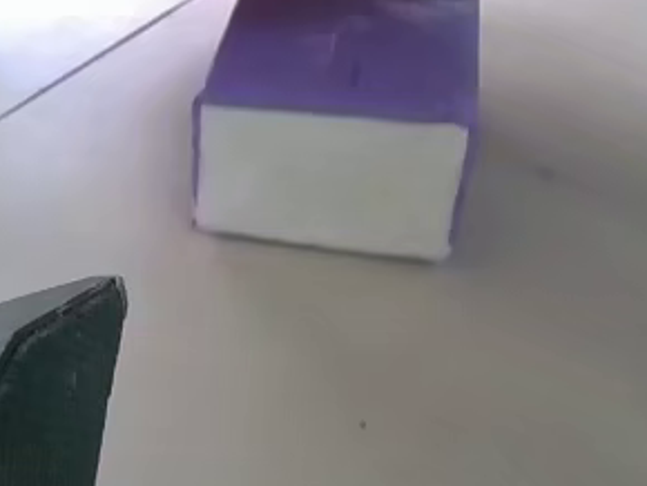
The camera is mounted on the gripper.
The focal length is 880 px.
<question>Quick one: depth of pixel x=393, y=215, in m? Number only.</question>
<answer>0.295</answer>
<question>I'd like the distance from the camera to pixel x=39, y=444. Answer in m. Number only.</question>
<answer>0.074</answer>
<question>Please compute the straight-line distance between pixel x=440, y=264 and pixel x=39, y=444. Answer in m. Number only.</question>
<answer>0.242</answer>
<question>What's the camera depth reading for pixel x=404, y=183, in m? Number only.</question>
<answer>0.287</answer>
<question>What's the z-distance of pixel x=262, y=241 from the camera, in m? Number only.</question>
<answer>0.311</answer>
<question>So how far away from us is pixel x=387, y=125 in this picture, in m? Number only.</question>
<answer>0.276</answer>
